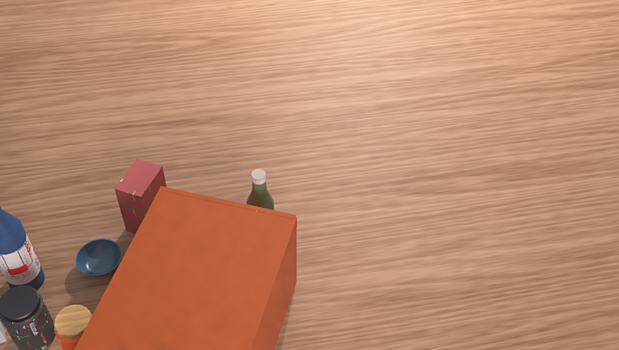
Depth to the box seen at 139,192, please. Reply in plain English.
Around 1.60 m.

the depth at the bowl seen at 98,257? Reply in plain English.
Approximately 1.66 m.

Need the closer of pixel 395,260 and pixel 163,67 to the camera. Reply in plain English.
Pixel 395,260, it seems.

